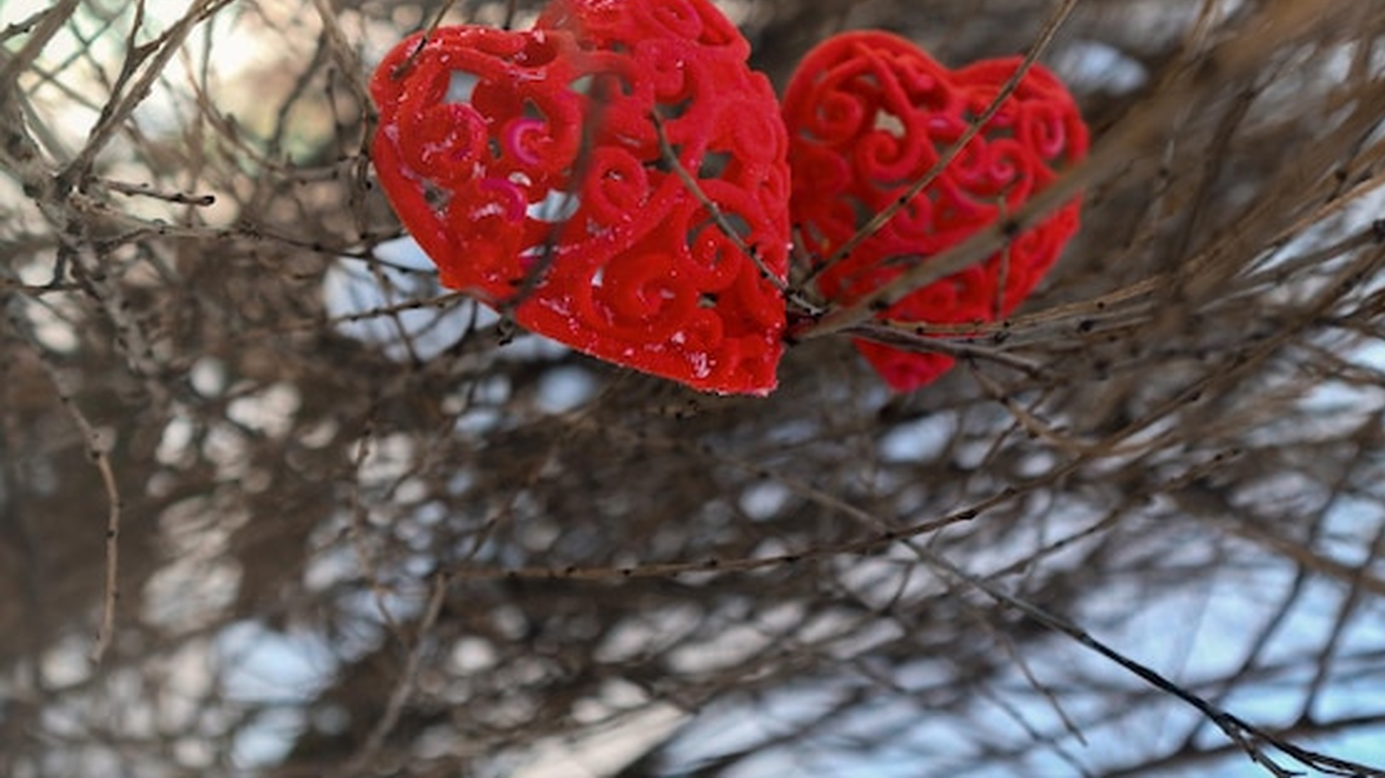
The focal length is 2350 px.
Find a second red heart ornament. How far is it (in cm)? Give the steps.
Pixel: (896, 145)
Opposite edges: (869, 31), (975, 321)
Size in pixels = √((975 − 869)² + (321 − 31)²) = 309 px
Actual size ≈ 6.5 cm
Depth = focal length × actual size ÷ size in pixels = 2350 × 6.5 ÷ 309 = 49.4 cm
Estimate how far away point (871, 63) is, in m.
0.489
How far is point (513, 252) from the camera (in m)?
0.424
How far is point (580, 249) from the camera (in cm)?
42.5
